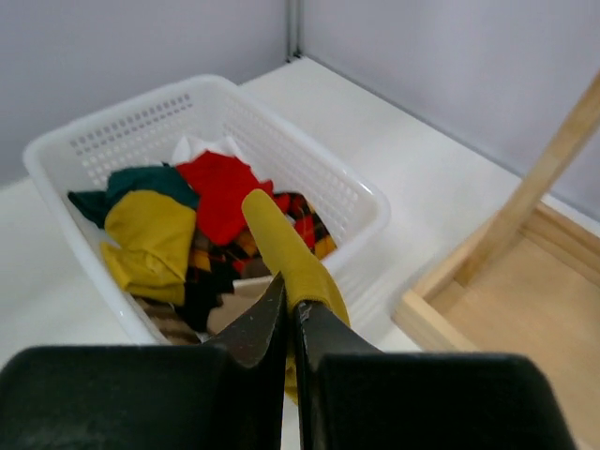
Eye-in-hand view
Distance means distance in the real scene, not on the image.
distance from the spot at (54, 267) to the spot at (286, 240) ... 40.7 cm
distance from the spot at (391, 87) to the spot at (484, 337) ... 47.9 cm
distance from the spot at (464, 205) to the spot at (264, 63) ... 52.3 cm
deeper object, the spot at (286, 240) vs the spot at (54, 267) ... the spot at (54, 267)
range to the spot at (484, 337) ... 38.6 cm
the spot at (391, 87) observed depth ... 68.0 cm
